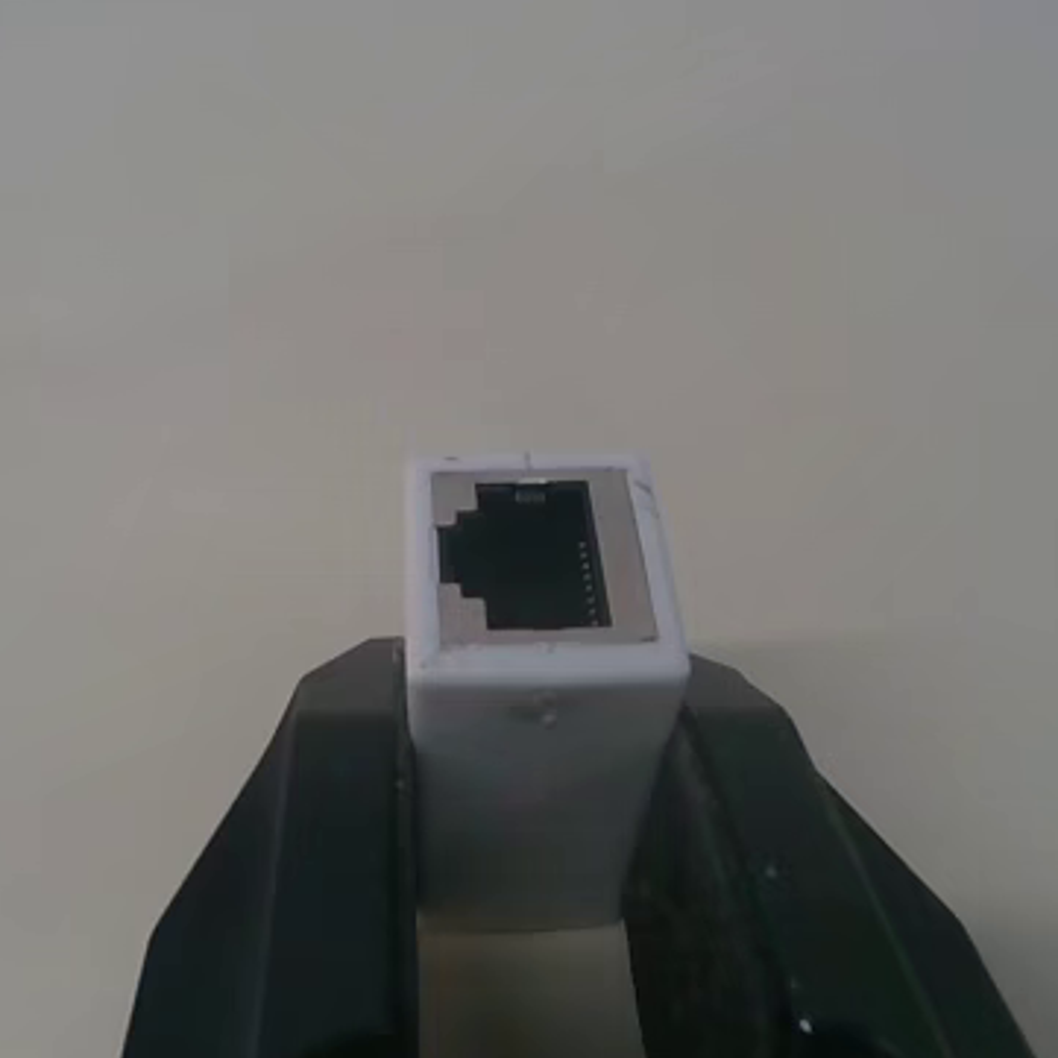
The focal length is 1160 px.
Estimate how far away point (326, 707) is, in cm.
7.6
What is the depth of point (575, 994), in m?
0.09
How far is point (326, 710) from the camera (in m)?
0.08
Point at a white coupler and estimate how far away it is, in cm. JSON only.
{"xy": [546, 655], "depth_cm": 7.3}
